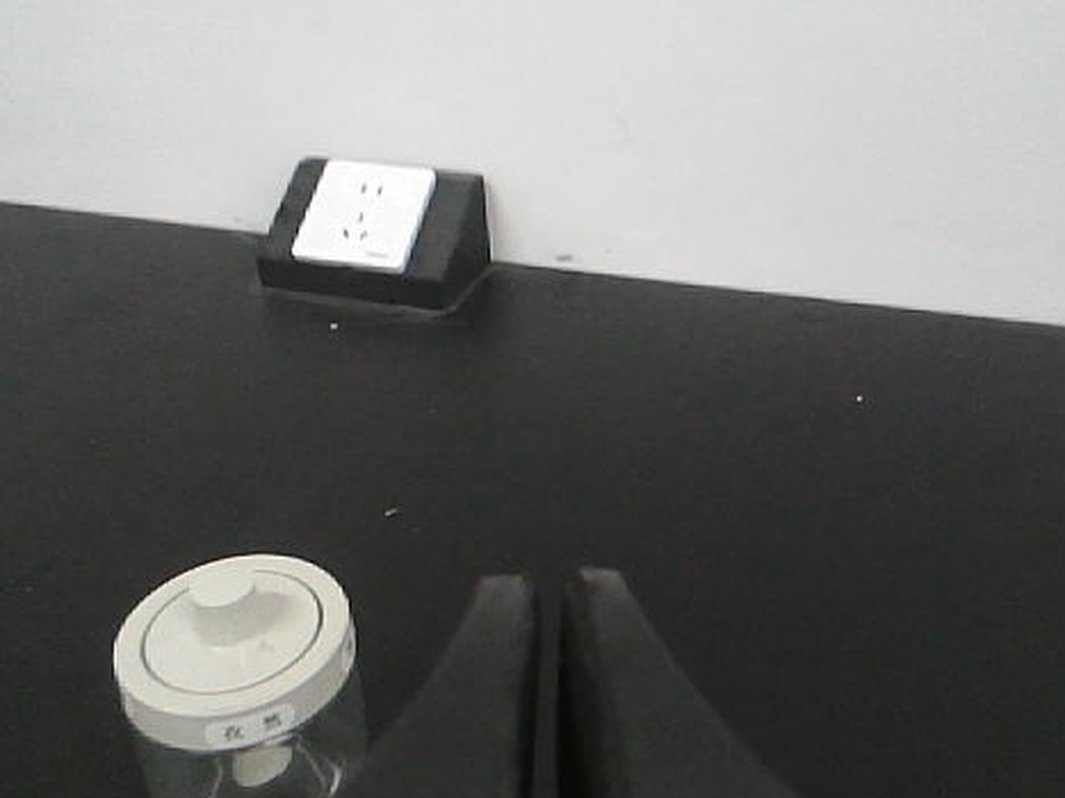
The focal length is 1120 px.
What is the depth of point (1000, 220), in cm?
71.9
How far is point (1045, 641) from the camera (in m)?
0.497
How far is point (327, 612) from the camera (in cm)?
40.3
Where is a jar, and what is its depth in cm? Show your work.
Location: (236, 657)
Opposite edges: (132, 729), (357, 679)
Size in pixels = √((357 − 132)² + (729 − 679)²) = 230 px
Actual size ≈ 7.6 cm
Distance from the camera = focal length × actual size / size in pixels = 1120 × 7.6 / 230 = 37.0 cm
